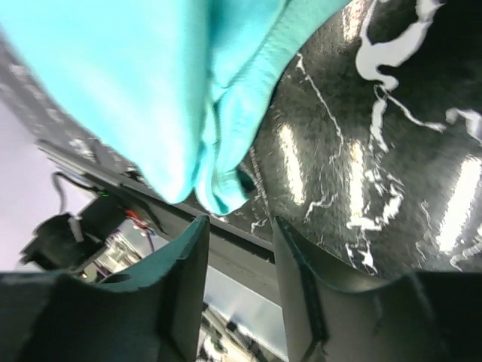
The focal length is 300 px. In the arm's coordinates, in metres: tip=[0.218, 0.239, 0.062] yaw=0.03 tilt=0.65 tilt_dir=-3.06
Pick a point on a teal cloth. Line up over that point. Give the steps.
Teal cloth: at (169, 79)
Going straight down, the gripper lands at: (292, 162)
Error right in the picture ≈ -0.058 m
Error up in the picture ≈ 0.049 m
Picture right, in the arm's axes = (cos(yaw), sin(yaw)) = (cos(0.03), sin(0.03)) = (1.000, 0.030)
Picture up, in the arm's axes = (-sin(yaw), cos(yaw)) = (-0.030, 1.000)
Move = error right * picture right + error up * picture up = -0.058 * (1.000, 0.030) + 0.049 * (-0.030, 1.000) = (-0.059, 0.047) m
New position = tip + move = (0.218, 0.239) + (-0.059, 0.047) = (0.159, 0.286) m
Length of the move = sqrt((-0.059)^2 + 0.047^2) = 0.075 m
Already lined up (within 0.02 m)? 0.075 >= 0.02, so no
